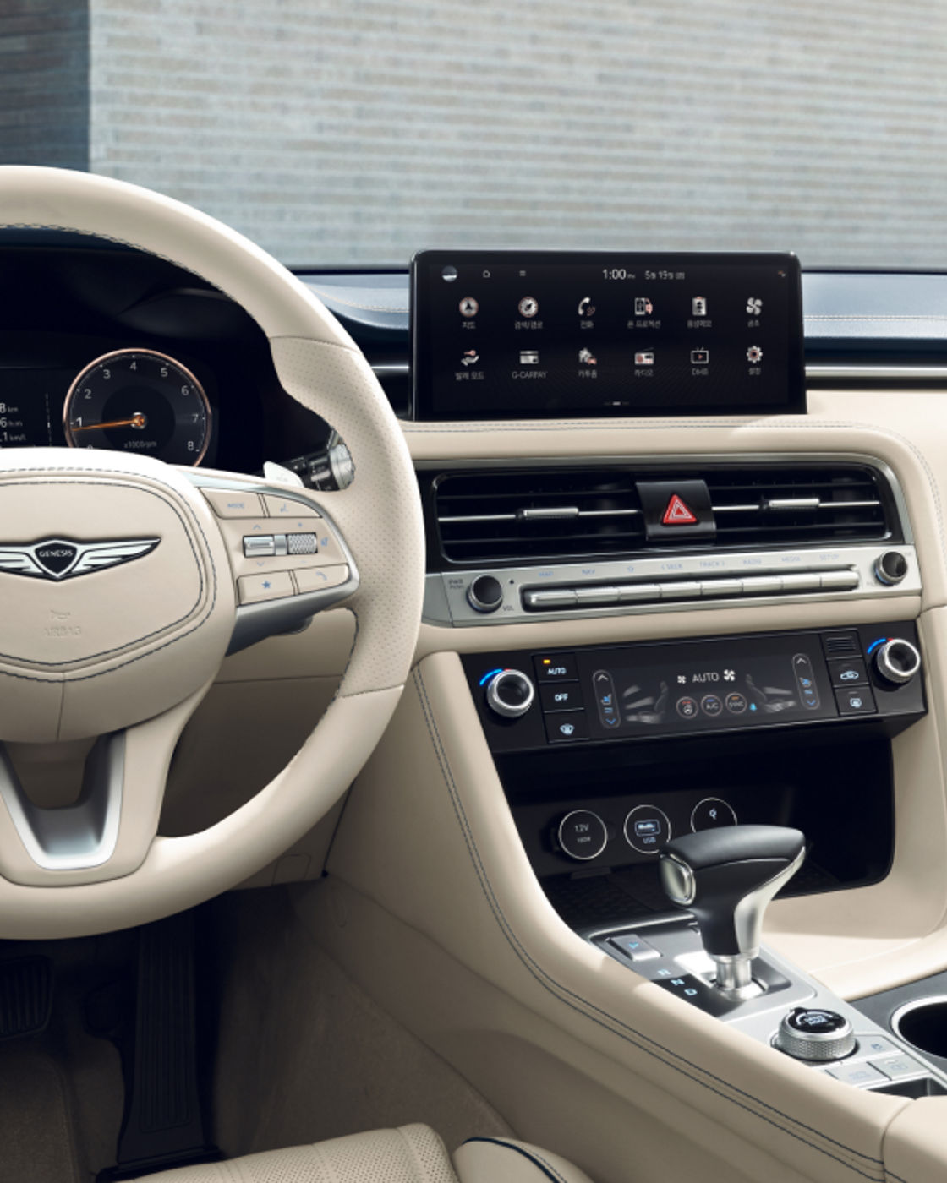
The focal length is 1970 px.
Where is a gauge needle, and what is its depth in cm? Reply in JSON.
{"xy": [116, 422], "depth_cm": 127.4}
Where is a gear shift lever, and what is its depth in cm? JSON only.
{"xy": [730, 890], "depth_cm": 115.4}
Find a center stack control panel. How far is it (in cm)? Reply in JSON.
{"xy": [694, 685], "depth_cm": 134.8}
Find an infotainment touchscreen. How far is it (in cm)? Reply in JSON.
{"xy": [604, 333], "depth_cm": 133.4}
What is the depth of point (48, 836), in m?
1.091
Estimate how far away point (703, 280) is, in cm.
135.0
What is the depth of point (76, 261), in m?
1.263
